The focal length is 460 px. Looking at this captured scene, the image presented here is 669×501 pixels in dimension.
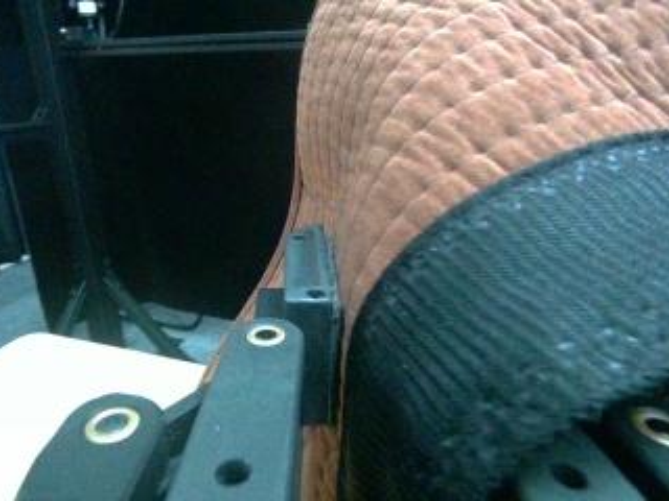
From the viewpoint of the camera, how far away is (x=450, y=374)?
63 mm

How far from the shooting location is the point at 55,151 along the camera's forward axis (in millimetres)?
1181

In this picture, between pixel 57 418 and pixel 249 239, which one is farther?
pixel 249 239

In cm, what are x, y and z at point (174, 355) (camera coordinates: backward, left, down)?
(-143.4, 52.0, 34.3)

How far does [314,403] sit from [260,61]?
117.0 cm

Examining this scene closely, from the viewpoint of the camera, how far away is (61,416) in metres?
0.409

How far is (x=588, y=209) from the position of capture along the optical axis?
6.7cm

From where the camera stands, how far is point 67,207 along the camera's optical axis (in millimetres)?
1236

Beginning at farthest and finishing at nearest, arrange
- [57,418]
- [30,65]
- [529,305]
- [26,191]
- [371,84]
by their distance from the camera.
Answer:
[26,191] → [30,65] → [57,418] → [371,84] → [529,305]

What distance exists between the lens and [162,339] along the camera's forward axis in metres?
1.414

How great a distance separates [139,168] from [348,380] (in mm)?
1412

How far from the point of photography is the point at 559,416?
56 millimetres

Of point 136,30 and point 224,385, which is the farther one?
point 136,30

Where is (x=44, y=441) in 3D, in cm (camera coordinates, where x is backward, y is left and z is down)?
(-38.0, 25.7, 17.0)

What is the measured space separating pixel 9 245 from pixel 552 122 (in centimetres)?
264.8

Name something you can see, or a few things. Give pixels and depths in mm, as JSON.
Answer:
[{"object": "hat", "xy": [479, 126], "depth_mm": 78}]

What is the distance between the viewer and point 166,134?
1.269 m

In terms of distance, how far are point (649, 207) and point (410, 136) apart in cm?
3.7
